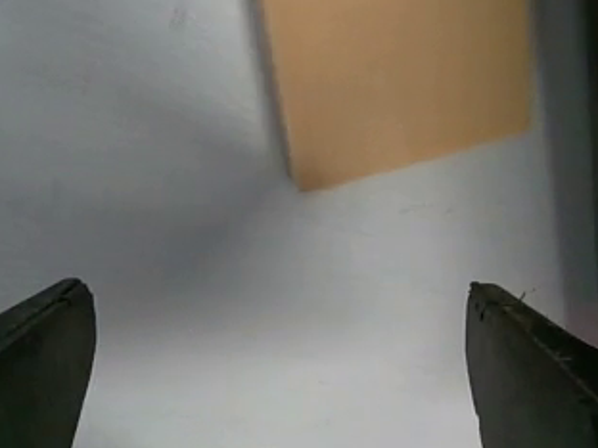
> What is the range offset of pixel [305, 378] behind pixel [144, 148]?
Around 0.054 m
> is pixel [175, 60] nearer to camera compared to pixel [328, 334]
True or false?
True
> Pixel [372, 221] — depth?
Around 0.219 m
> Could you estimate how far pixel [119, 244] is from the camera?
Around 0.201 m
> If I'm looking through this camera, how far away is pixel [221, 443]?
Around 0.247 m
